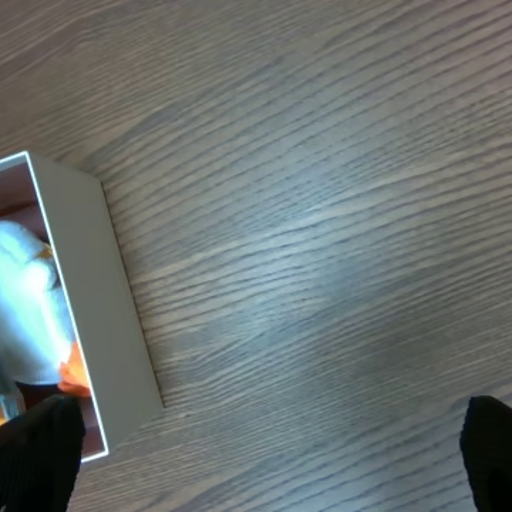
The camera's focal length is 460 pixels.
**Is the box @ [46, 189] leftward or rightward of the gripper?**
left

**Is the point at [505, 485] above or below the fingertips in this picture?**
Below

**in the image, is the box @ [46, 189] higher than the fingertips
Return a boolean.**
True

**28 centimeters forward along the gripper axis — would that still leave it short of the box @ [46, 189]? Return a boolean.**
False

